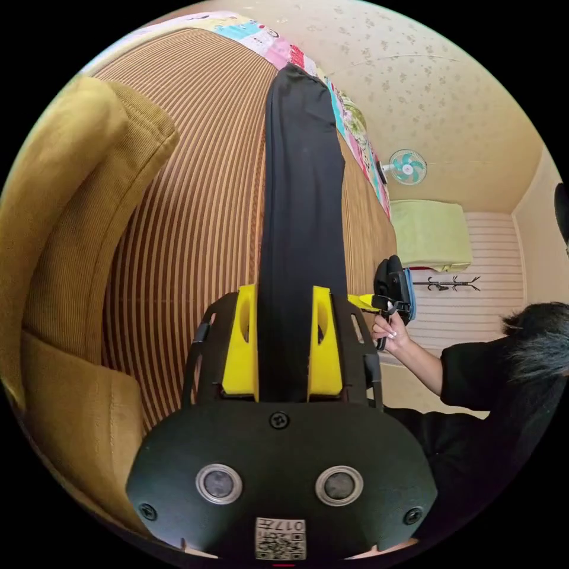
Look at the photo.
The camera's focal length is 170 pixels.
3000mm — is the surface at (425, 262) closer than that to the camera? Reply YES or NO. YES.
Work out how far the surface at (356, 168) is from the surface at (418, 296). Just about 2292mm.
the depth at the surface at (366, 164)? Depth: 786mm.
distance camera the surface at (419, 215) Around 1694mm.
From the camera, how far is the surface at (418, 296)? Around 2038mm.
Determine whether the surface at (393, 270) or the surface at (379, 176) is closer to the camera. The surface at (393, 270) is closer to the camera.
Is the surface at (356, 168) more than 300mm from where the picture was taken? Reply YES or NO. YES.
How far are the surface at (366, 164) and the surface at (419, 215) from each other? About 1623mm.
